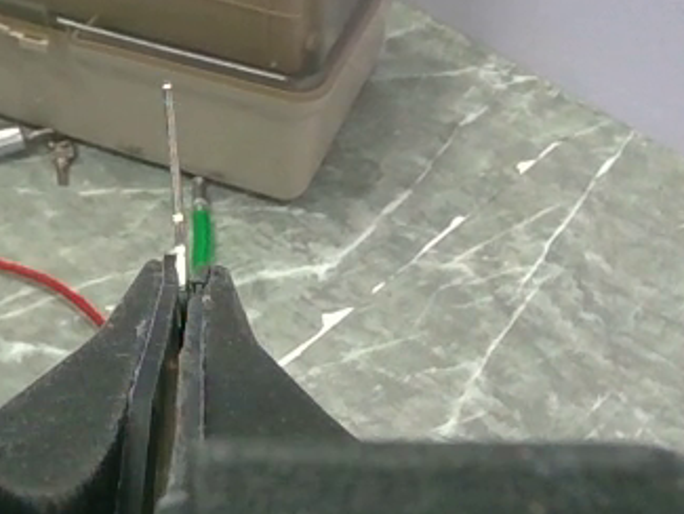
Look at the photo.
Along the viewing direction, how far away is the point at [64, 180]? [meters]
0.623 m

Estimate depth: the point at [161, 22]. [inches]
21.3 in

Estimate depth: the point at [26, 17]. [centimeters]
55.3 cm

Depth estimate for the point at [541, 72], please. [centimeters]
73.3 cm

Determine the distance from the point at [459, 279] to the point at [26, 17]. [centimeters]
32.3 cm

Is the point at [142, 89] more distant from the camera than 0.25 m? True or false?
true

